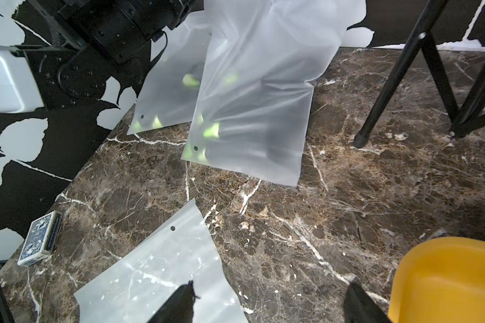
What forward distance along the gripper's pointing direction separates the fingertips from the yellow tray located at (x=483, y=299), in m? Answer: 0.076 metres.
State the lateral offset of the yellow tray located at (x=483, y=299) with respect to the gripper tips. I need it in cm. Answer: Right 21.0 centimetres.
